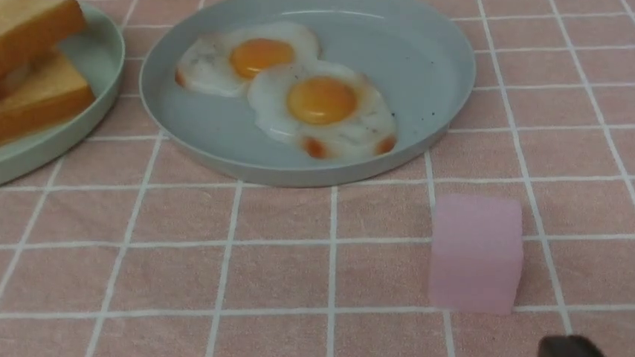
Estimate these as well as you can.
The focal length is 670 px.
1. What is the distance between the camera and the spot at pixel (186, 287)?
292 mm
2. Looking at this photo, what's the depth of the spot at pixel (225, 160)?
328 mm
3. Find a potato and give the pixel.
I don't see the potato anywhere in the frame.
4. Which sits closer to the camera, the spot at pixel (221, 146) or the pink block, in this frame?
The pink block
